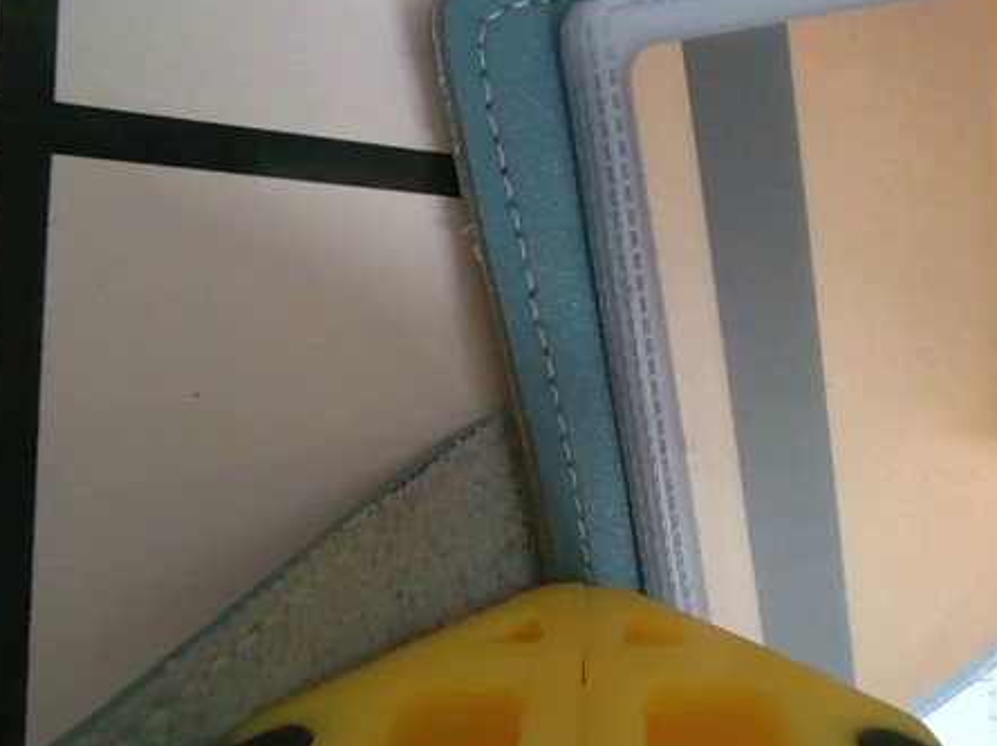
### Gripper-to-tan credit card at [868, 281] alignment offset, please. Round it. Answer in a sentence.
The move is 0.03 m right and 0.03 m up.

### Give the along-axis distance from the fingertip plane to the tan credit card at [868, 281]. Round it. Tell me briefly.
0.02 m from the fingertips.

